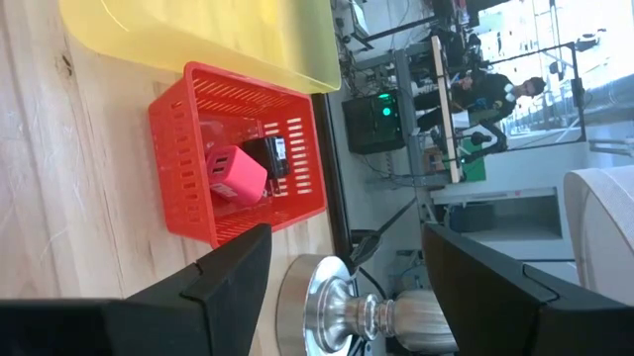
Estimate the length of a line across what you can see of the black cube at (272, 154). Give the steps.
True span ≈ 4.3 cm
Edges: (259, 139), (288, 174)
Span in pixels = √((288 - 259)² + (174 - 139)²) = 45 px
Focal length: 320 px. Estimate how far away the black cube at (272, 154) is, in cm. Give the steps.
Distance from the camera = focal length × true span / span in pixels = 320 × 4.3 / 45 = 30.6 cm
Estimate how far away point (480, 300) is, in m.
0.075
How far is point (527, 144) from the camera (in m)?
2.924
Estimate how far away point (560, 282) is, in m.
0.066
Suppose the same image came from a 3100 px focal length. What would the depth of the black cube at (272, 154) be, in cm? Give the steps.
Distance from the camera = focal length × true span / span in pixels = 3100 × 4.3 / 45 = 296.2 cm
